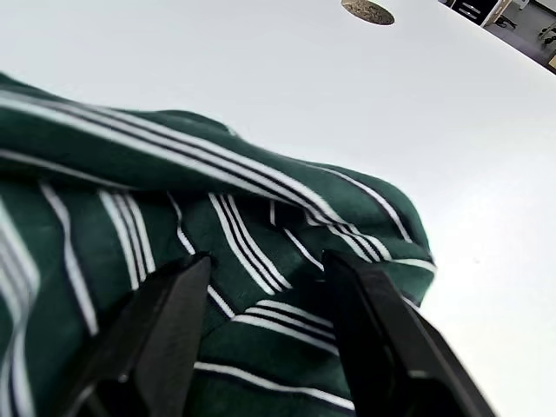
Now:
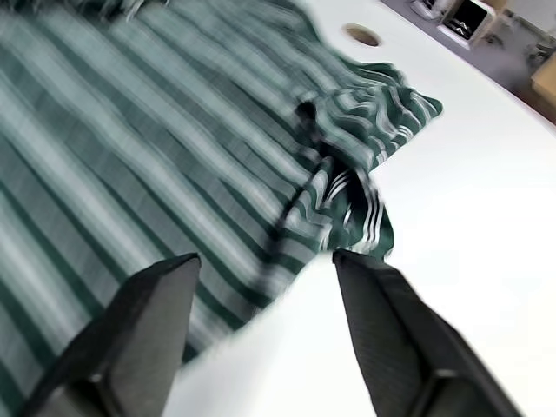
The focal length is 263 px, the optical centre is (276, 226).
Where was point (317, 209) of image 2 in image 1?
moved
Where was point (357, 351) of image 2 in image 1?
on the gripper
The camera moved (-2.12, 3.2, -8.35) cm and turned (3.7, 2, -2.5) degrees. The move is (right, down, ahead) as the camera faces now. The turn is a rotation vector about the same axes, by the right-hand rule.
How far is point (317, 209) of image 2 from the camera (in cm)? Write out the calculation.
Match in image 1: it moved, so can't triangulate
Depth: about 18.6 cm
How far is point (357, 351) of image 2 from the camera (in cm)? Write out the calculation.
Match in image 1: it moves with the camera, so can't triangulate
Depth: about 8.2 cm
